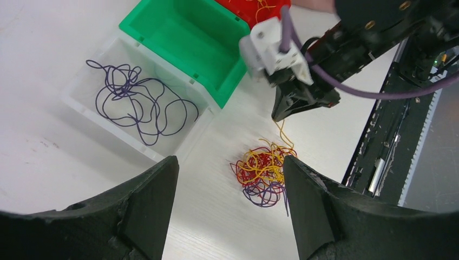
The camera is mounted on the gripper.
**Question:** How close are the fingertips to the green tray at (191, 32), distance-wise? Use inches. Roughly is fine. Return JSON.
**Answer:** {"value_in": 13}

